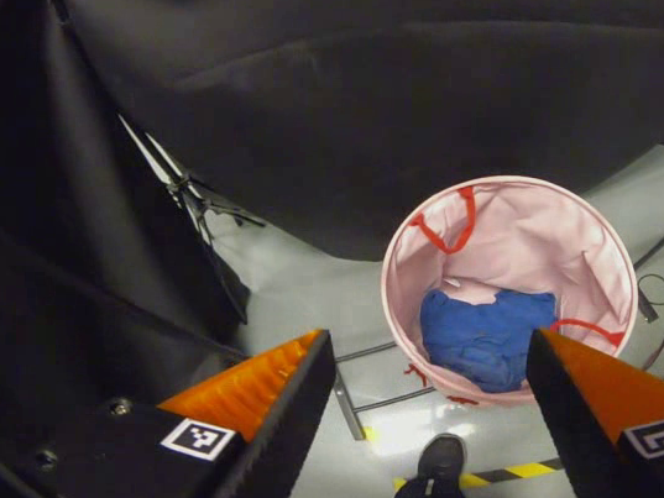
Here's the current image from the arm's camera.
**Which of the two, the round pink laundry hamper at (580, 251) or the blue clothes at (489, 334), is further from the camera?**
blue clothes

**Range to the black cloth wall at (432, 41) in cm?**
47.4

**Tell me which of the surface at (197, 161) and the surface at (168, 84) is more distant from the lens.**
surface at (197, 161)

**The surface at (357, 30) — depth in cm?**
46.5

